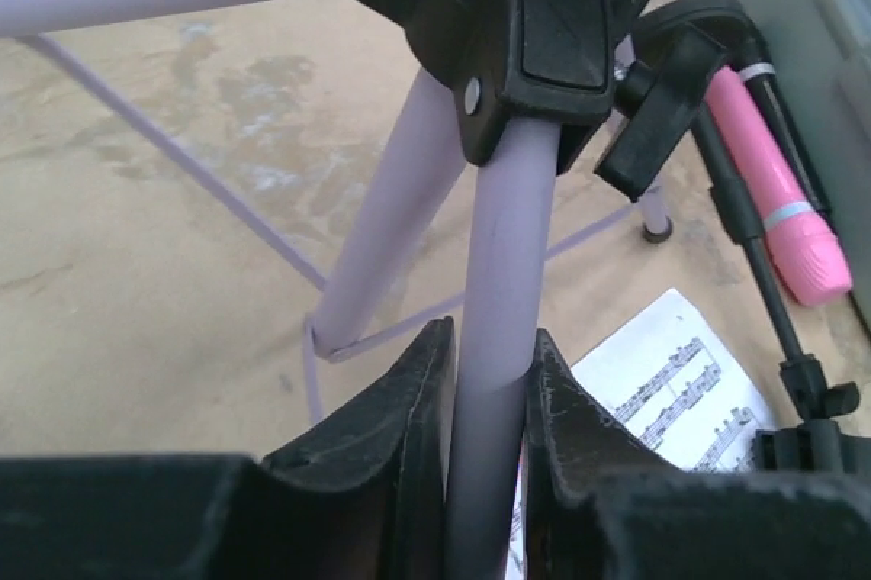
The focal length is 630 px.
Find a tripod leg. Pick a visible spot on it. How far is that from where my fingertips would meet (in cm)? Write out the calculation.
Where the fingertips would meet: at (490, 338), depth ≈ 14.8 cm
Tripod leg: at (516, 180), depth ≈ 10.6 cm
Ahead = object depth − fingertip depth = 10.6 − 14.8 = -4.2 cm
Right of the fingertips ≈ 0.6 cm
Down from the fingertips ≈ -3.4 cm
Distance = √(ahead² + right² + down²) = √((-4.2)² + 0.6² + (-3.4)²) = 5.4 cm
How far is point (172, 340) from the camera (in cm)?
26.4
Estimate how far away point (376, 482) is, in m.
0.063
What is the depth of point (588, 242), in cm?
39.8
